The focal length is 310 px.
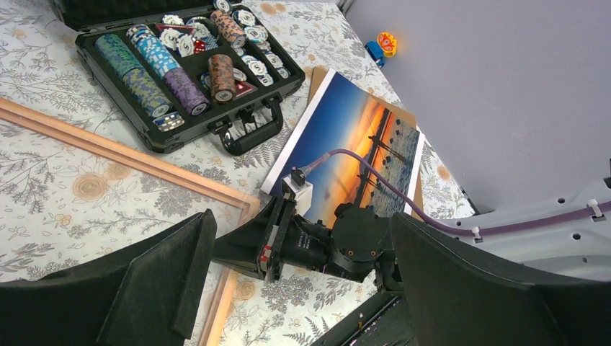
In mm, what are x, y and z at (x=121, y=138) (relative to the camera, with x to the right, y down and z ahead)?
(-278, -57, 461)

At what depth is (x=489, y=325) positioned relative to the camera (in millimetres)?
70

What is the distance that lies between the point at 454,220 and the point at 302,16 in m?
0.681

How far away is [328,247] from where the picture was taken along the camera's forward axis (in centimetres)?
36.8

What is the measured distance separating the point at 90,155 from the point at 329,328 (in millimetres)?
433

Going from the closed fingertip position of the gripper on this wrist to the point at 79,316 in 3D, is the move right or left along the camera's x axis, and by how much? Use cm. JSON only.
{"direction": "left", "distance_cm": 4.3}

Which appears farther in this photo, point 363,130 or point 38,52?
point 363,130

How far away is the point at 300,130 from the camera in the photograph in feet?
2.040

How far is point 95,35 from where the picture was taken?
455 millimetres

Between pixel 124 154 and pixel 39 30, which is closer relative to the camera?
pixel 124 154

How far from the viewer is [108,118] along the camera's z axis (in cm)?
46.5

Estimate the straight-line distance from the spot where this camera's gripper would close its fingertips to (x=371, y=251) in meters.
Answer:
0.177

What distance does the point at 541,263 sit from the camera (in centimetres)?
29.2

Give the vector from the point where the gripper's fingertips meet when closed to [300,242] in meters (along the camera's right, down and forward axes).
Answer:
(-0.005, 0.060, 0.220)

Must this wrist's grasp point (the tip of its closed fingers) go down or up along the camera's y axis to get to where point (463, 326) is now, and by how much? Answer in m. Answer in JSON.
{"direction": "down", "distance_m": 0.021}

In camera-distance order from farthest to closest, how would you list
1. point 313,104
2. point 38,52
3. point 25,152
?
point 313,104
point 38,52
point 25,152

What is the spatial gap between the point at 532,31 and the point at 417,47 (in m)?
0.261

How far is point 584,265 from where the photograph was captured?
27.7cm

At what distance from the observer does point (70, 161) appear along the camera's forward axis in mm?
417

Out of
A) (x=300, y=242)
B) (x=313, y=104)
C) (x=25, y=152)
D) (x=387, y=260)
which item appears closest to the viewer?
(x=387, y=260)

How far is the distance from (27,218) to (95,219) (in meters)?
0.068

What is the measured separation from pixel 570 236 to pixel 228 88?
45.9 cm

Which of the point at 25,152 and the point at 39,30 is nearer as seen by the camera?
the point at 25,152

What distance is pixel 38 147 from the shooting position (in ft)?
1.338

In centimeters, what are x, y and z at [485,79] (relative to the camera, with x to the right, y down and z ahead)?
(42.7, -23.0, 73.2)

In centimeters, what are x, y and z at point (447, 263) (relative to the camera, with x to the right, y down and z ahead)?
(4.1, 2.5, 9.0)

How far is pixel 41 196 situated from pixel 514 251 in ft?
1.791
